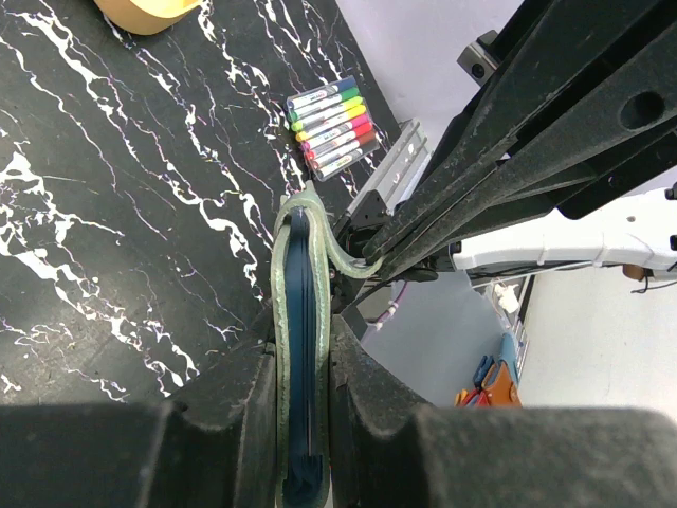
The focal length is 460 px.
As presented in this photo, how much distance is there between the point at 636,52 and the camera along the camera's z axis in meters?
0.119

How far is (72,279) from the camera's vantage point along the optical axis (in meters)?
0.333

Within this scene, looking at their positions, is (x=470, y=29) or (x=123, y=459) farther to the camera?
(x=470, y=29)

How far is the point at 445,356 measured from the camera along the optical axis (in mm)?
752

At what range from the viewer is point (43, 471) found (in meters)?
0.029

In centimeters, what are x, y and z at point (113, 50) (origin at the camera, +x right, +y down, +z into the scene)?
(-19.3, -17.5, 38.0)

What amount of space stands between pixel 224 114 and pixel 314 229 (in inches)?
15.15

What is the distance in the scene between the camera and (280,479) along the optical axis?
10.5 centimetres

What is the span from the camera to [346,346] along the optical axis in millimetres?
104

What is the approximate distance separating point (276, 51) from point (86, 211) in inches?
12.05

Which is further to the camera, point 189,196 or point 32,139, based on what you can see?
point 189,196

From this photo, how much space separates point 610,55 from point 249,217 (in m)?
0.388

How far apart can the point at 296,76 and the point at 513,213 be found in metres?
0.452

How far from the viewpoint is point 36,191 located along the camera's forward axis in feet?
1.052

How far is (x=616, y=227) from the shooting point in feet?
1.438

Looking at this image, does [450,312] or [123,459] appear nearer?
[123,459]

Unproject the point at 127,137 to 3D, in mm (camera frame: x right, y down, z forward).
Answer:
(-181, -100, 380)

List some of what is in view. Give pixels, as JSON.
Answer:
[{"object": "strap", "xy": [335, 250]}]
